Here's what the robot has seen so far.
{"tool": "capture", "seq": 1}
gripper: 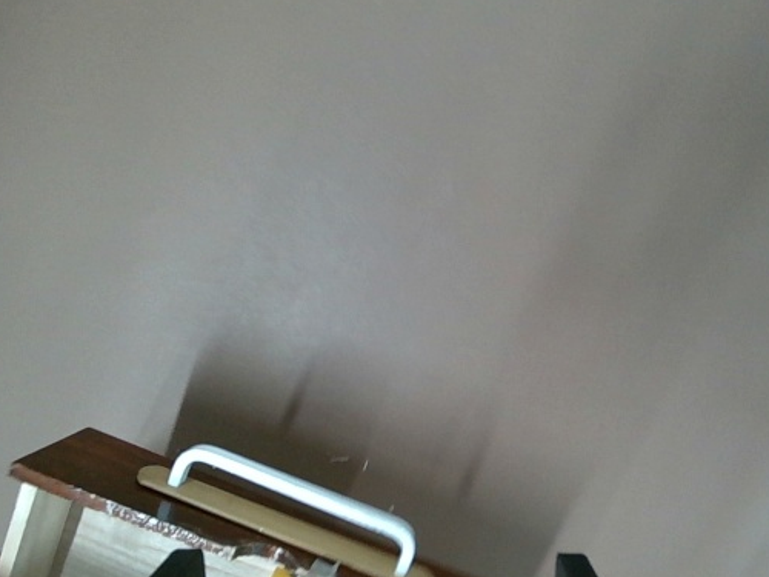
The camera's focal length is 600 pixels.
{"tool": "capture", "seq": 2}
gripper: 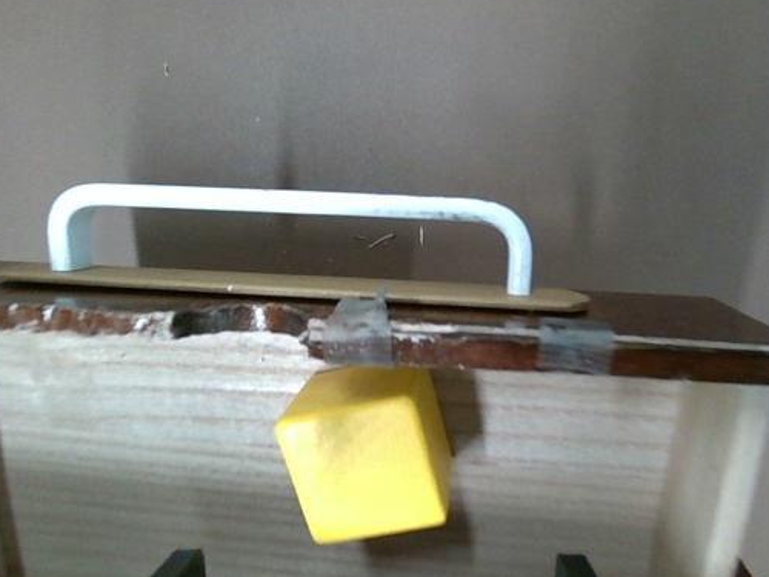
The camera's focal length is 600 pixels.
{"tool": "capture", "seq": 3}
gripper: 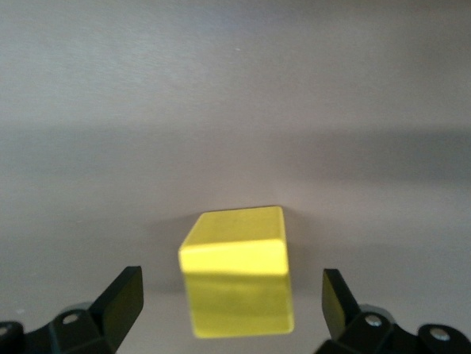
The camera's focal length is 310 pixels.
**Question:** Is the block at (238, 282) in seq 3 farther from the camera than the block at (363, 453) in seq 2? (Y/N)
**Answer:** N

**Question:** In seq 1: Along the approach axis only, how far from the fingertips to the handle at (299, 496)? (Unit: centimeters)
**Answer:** Approx. 21.7 cm

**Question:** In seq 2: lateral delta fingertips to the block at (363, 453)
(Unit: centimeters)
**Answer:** 1.0 cm left

